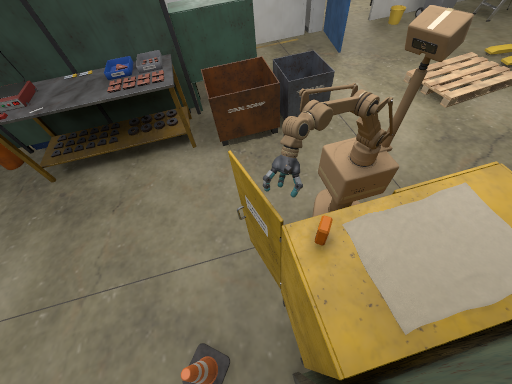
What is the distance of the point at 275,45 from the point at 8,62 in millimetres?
4105

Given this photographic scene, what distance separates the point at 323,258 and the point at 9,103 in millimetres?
3227

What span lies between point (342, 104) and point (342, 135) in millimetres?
2209

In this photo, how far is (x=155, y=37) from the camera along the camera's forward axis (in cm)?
261.4

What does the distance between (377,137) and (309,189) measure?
128.2 cm

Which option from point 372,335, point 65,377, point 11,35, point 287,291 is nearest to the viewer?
point 372,335

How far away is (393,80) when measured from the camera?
11.710 feet

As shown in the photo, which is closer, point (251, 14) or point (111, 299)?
point (111, 299)

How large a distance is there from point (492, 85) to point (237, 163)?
4063 millimetres

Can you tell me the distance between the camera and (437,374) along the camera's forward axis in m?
0.471

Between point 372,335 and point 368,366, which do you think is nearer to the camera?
point 368,366

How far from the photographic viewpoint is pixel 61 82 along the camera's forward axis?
8.417 ft

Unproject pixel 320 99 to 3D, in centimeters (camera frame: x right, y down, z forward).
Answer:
(81.1, -116.2, 287.4)

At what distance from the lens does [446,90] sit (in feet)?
10.166

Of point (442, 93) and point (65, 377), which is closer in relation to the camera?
point (65, 377)

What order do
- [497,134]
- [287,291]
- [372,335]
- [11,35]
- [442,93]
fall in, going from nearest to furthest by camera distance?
[372,335], [287,291], [11,35], [497,134], [442,93]

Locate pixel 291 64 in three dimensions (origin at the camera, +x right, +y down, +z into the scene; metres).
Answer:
(0.472, -1.694, 3.039)

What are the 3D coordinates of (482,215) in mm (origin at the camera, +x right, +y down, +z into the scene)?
(760, 79, 768)

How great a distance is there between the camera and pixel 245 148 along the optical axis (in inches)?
116.21

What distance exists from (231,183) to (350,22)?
4.956 metres

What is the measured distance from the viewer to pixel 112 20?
2.406 meters

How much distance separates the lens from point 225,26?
274.6 centimetres

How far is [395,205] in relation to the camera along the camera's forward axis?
82.0 cm
